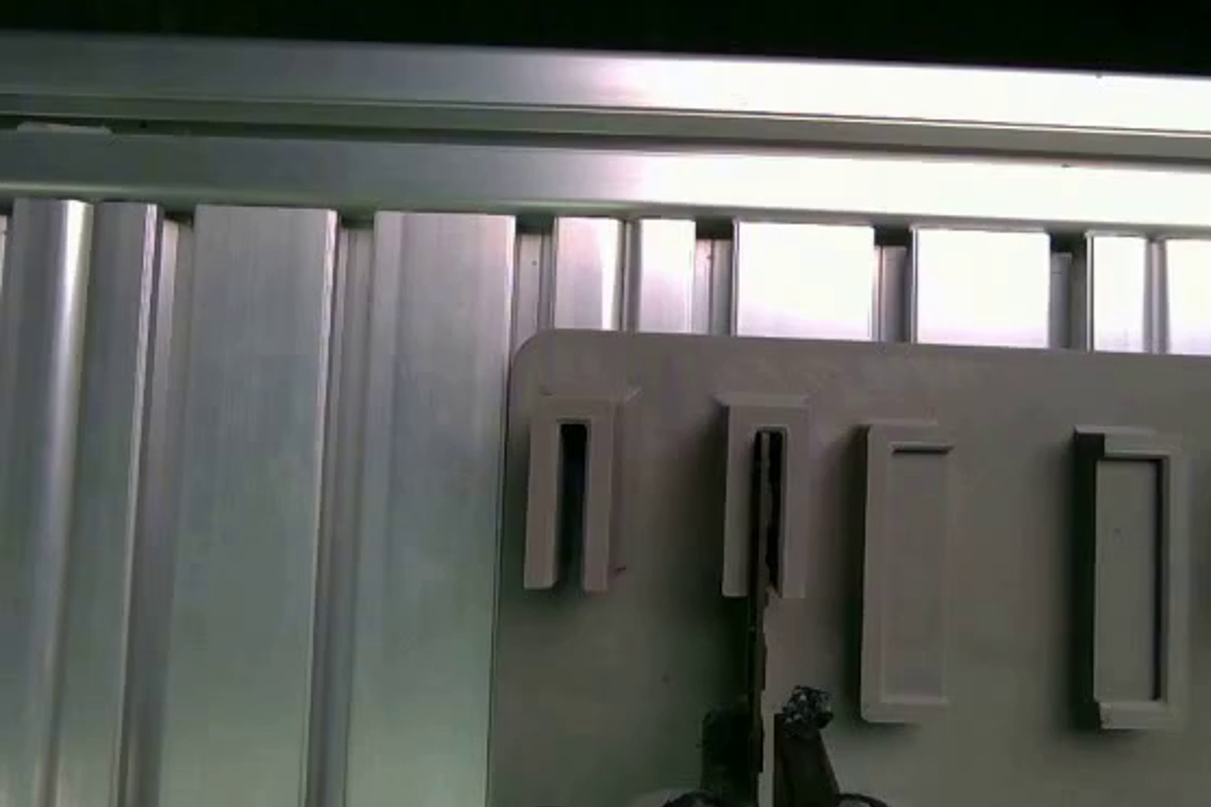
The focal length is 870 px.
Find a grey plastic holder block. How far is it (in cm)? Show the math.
Position in the image: (1133, 505)
Edge pixels: (1132, 428), (1136, 729)
Size in the image = sqrt((1136 - 1132)**2 + (729 - 428)**2) = 301 px
True size ~ 5.9 cm
Depth = focal length * true size / size in the image = 870 * 5.9 / 301 = 17.1 cm
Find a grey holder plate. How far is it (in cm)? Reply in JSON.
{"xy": [1040, 544], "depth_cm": 18.2}
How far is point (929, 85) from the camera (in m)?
0.190
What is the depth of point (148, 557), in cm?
18.3
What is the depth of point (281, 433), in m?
0.184
